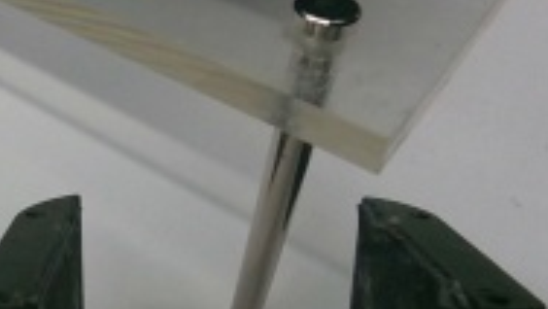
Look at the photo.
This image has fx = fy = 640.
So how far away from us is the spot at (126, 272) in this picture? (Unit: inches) 5.1 inches.
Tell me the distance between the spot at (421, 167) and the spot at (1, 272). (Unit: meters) 0.106 meters.
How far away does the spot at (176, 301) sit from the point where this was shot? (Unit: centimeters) 12.6 centimeters.
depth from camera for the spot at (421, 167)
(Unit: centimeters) 15.1 centimeters.
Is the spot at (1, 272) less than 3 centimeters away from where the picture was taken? No.
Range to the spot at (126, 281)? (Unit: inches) 5.1 inches.
